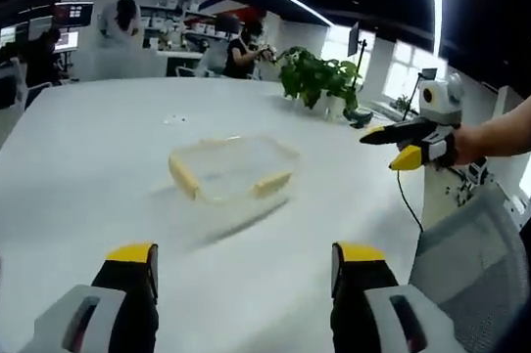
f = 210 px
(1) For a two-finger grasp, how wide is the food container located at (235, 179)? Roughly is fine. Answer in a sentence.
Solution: I'd put it at 124mm.
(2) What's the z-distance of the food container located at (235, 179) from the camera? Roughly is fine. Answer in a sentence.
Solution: The depth is 343mm.
